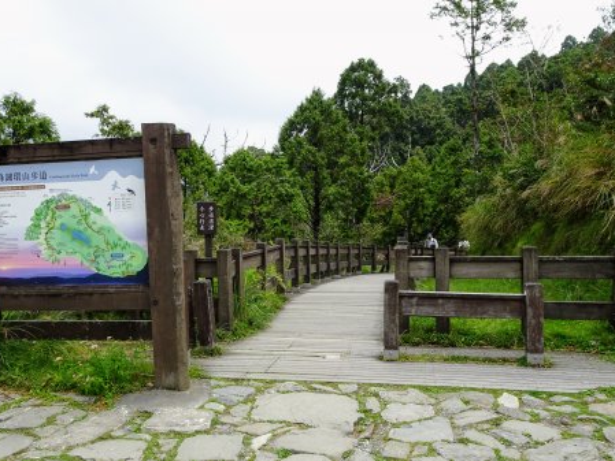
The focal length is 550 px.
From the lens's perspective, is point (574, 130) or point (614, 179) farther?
point (574, 130)

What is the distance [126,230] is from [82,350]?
181 centimetres

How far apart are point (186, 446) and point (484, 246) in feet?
33.4

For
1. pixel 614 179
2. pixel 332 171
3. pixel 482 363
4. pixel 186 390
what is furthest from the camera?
pixel 332 171

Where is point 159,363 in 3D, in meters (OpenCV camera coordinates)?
(-1.21, 1.09, 4.43)

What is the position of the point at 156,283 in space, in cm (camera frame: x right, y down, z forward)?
(-122, 43, 437)

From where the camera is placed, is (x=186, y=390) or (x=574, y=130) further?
(x=574, y=130)

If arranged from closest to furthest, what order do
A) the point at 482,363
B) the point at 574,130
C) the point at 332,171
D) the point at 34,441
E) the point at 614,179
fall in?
the point at 34,441 < the point at 482,363 < the point at 614,179 < the point at 574,130 < the point at 332,171

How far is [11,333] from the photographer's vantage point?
4.95 meters

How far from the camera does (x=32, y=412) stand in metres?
3.93

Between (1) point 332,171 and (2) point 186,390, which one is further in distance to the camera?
(1) point 332,171

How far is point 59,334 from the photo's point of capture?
481 cm

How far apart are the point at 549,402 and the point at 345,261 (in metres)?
14.1

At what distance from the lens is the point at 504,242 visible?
1152 centimetres

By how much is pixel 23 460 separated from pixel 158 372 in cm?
139

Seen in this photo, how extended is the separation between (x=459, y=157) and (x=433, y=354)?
25860mm

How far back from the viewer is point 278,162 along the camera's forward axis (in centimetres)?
2320

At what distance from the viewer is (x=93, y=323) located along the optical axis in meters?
4.70

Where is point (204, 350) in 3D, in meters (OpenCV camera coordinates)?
(-1.09, 1.28, 5.77)

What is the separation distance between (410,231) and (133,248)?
92.4ft

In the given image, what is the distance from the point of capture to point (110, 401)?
13.5 ft

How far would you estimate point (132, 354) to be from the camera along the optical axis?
17.4ft

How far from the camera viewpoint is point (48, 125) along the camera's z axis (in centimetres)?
2155
